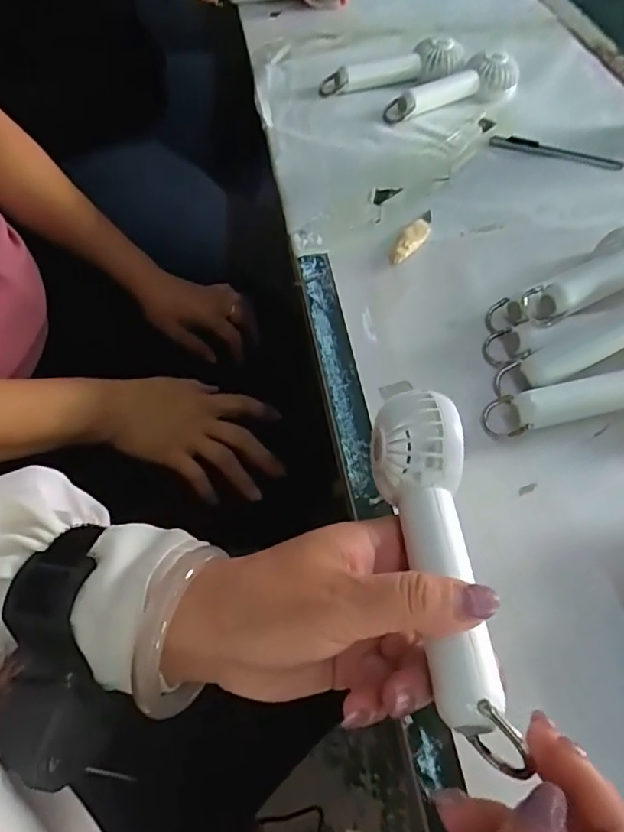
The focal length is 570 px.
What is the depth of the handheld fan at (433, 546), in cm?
23.9
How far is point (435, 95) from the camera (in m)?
0.562
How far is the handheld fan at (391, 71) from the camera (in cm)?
60.2
